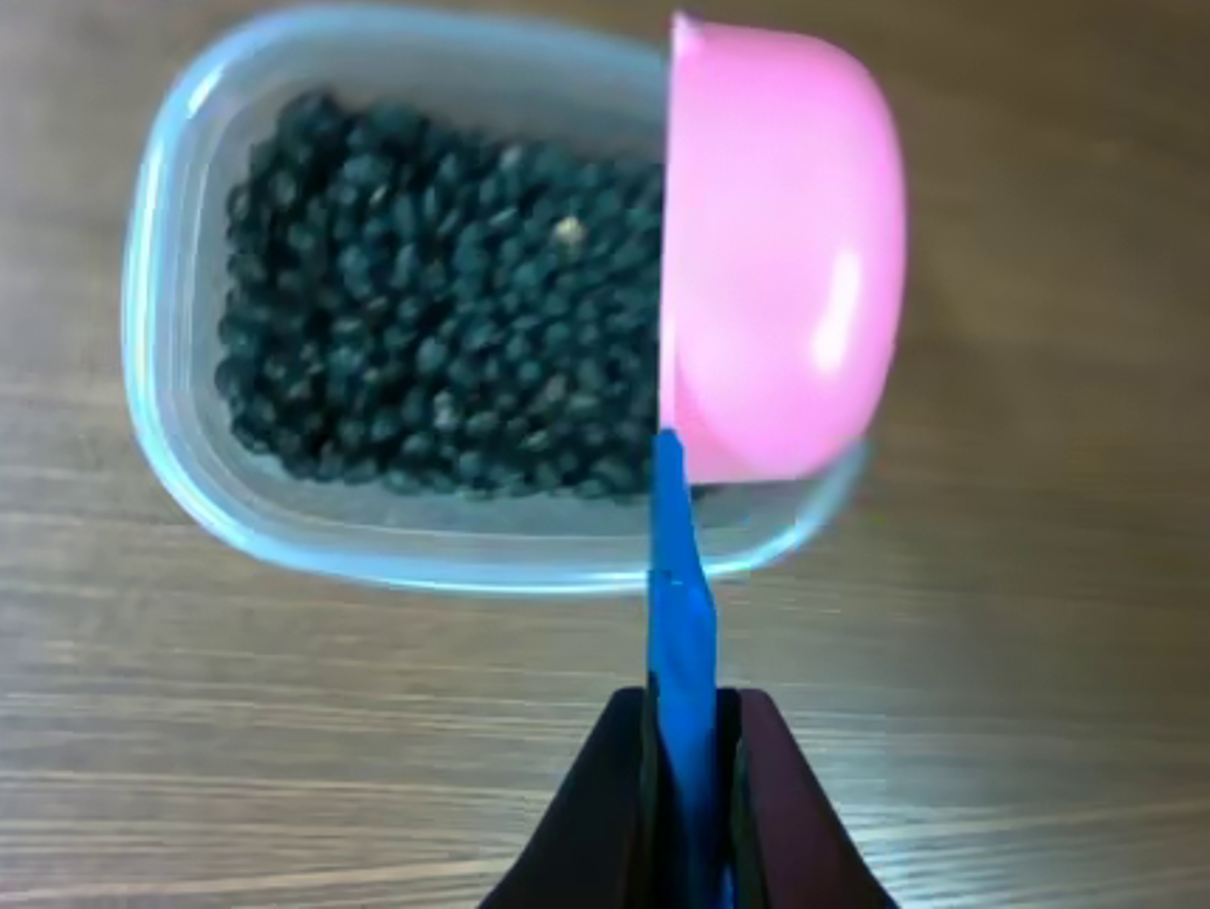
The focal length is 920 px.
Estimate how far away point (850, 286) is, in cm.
11.8
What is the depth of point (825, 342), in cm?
11.8
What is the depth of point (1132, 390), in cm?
35.3
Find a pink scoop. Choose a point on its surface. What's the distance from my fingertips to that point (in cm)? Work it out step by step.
Where the fingertips would meet: pixel (693, 735), depth ≈ 9.5 cm
Pink scoop: pixel (782, 241), depth ≈ 11.7 cm
Ahead = object depth − fingertip depth = 11.7 − 9.5 = 2.2 cm
Right of the fingertips ≈ 1.1 cm
Down from the fingertips ≈ -5.5 cm
Straight-line distance = √(ahead² + right² + down²) = √(2.2² + 1.1² + (-5.5)²) = 6.0 cm
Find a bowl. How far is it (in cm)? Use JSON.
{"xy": [520, 77], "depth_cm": 20.0}
